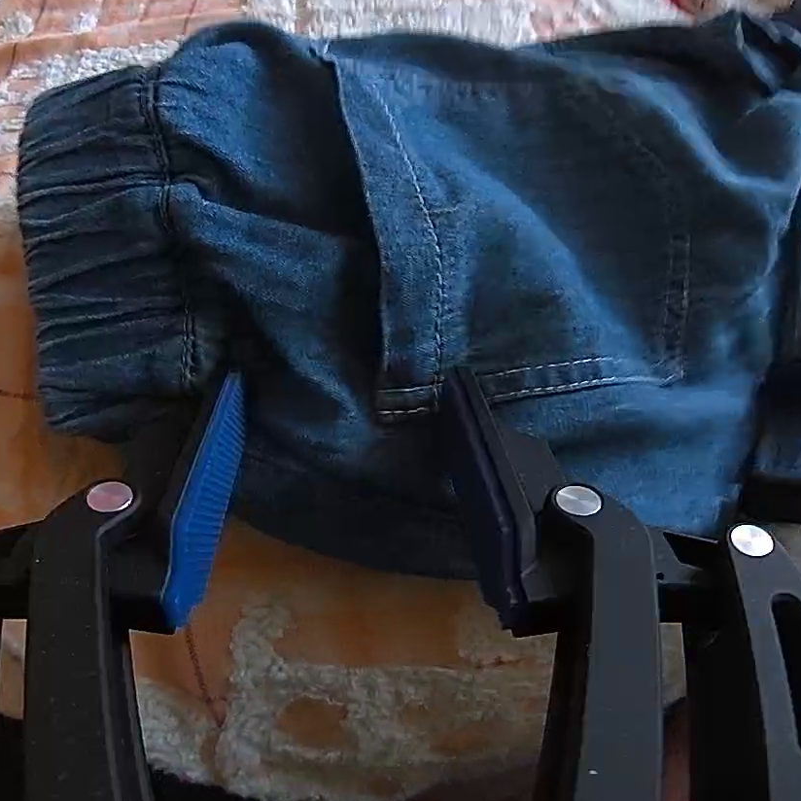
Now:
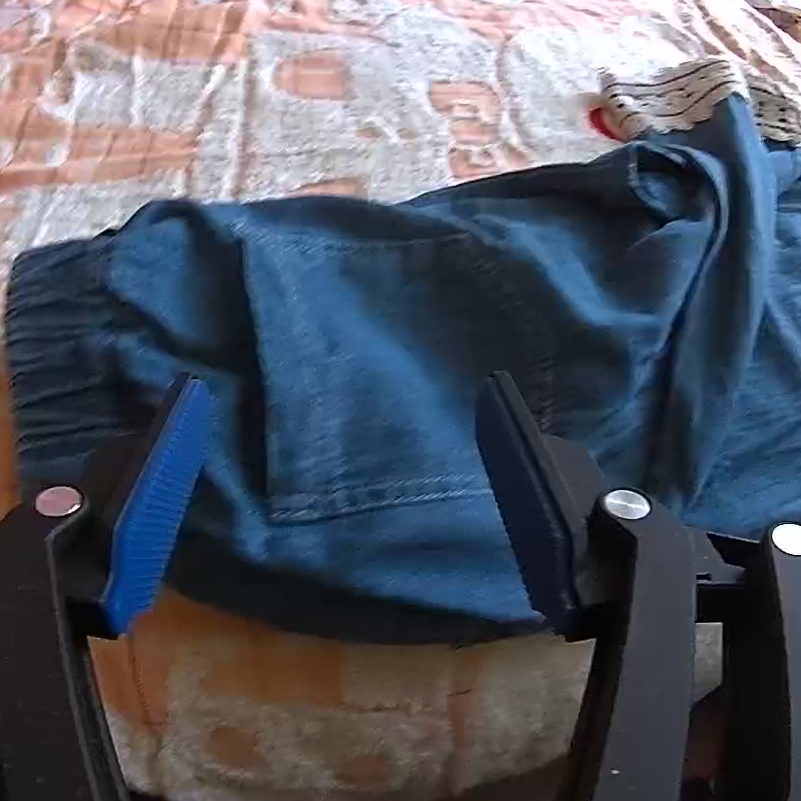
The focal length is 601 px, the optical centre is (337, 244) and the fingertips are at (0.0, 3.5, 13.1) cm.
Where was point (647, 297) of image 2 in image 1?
[773, 166]
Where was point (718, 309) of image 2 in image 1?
out of view
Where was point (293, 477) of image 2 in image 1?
[411, 364]
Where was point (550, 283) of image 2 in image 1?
[680, 137]
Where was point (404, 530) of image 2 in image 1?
[545, 428]
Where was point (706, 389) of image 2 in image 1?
out of view
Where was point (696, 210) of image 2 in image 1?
[800, 85]
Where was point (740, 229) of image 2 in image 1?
out of view
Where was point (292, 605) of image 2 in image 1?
[399, 536]
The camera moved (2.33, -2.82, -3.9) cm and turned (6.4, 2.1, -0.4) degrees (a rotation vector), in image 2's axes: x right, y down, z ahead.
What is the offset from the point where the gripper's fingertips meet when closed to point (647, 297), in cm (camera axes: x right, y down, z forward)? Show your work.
In image 1: (773, 166)
Lens distortion: too large to triangulate
Depth ≈ 21.8 cm
Right of the camera ≈ 12.5 cm
Down from the camera ≈ 2.2 cm
From the fingertips = (right, down, depth) - fingertips = (12.5, 2.2, 21.8) - (0.0, 3.5, 13.1) = (12.5, -1.3, 8.7) cm
Is that point where the fingertips would close? no
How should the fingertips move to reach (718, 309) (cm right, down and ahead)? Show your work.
In image 1: out of view, so can't triangulate
Depth ≈ 22.3 cm
Right of the camera ≈ 16.7 cm
Down from the camera ≈ 2.9 cm
From the fingertips = (right, down, depth) - fingertips = (16.7, 2.9, 22.3) - (0.0, 3.5, 13.1) = (16.7, -0.6, 9.2) cm
Is that point where the fingertips would close? no
